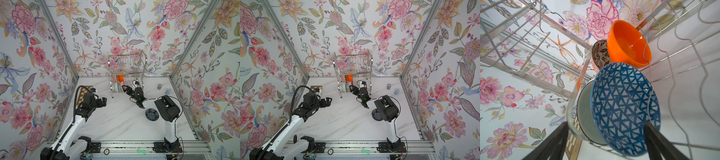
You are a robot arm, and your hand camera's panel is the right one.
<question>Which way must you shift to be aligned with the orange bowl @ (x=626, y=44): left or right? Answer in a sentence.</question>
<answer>Relative to the end effector, the orange bowl @ (x=626, y=44) falls on the right.</answer>
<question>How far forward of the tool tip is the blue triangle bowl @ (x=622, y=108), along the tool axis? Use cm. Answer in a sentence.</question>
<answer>The approach-axis offset between the TCP and the blue triangle bowl @ (x=622, y=108) is 6.3 centimeters.</answer>
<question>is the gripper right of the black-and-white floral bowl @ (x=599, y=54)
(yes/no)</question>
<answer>Yes</answer>
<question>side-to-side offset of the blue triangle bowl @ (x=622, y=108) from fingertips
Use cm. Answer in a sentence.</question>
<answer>Lining my fingers up with the blue triangle bowl @ (x=622, y=108) takes a sideways move of 3.2 centimeters to the right.</answer>
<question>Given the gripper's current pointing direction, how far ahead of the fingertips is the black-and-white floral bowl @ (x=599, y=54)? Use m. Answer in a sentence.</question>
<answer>Counting only the direction the gripper points, the black-and-white floral bowl @ (x=599, y=54) is ahead of the jaw tips by 0.216 meters.</answer>
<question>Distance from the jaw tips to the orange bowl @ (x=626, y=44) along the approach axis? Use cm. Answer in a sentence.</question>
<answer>Counting only the direction the gripper points, the orange bowl @ (x=626, y=44) is ahead of the jaw tips by 18.4 centimeters.</answer>
